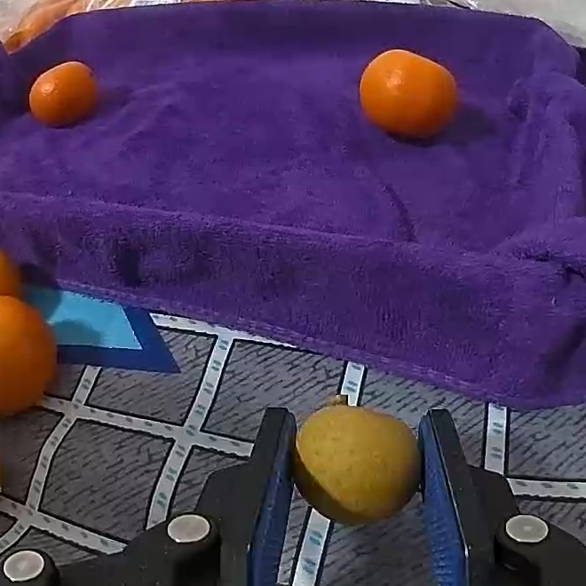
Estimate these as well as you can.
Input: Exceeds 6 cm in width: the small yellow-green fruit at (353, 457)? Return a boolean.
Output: false
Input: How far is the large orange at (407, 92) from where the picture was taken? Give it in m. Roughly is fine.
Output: 0.21 m
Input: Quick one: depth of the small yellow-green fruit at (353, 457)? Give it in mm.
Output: 101 mm
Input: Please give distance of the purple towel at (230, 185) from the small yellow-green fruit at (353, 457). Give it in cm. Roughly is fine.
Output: 15 cm
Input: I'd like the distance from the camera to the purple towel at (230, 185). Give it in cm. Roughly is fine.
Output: 22 cm
